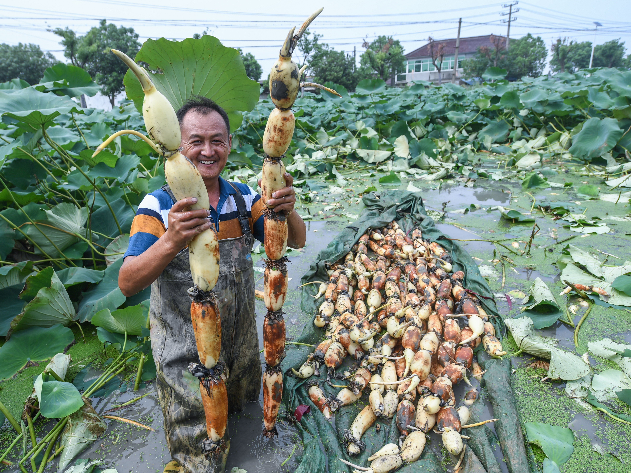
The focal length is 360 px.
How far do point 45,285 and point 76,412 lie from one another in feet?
3.23

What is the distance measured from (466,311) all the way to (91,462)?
7.41 feet

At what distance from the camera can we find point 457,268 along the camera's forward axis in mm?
3057

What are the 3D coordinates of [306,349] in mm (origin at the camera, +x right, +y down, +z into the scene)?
(-60, 744, 2344)

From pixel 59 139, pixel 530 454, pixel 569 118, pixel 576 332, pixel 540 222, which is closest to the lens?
pixel 530 454

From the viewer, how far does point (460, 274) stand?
2873 millimetres

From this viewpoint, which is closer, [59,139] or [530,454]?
[530,454]

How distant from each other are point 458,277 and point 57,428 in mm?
2719

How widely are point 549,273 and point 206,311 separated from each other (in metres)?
2.92

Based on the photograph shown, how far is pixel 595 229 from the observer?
12.0 ft

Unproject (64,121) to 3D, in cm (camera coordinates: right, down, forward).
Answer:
(-477, -220, 677)

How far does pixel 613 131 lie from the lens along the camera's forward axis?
5614mm

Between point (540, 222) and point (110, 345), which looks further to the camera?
point (540, 222)

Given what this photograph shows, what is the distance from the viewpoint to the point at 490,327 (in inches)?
89.6

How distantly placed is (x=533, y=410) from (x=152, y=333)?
1909mm

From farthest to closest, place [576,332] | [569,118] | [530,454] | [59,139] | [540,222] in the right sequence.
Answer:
1. [569,118]
2. [540,222]
3. [59,139]
4. [576,332]
5. [530,454]

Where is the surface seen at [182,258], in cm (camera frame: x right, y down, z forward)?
(-58, 10, 156)

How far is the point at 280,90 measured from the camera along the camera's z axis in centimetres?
135

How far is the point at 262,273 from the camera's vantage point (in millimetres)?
3480

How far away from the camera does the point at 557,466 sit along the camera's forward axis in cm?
151

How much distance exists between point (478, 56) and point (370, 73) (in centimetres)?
1493

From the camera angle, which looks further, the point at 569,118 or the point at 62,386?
the point at 569,118

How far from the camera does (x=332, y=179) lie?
6.42 metres
